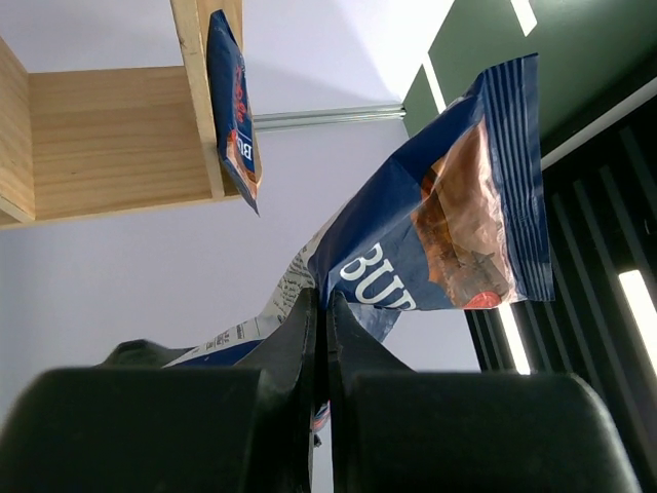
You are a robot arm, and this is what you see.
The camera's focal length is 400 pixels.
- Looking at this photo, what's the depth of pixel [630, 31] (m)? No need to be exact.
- About 1.80 m from the camera.
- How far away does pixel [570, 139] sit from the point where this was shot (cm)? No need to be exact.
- The depth is 204 cm.
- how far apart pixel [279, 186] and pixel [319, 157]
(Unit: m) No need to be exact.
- About 0.13 m.
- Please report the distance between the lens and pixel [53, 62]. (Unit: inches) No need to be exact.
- The camera is 27 in from pixel [53, 62].
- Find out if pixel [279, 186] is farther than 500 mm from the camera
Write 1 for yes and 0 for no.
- 1
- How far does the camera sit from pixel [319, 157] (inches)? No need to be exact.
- 40 in or so.
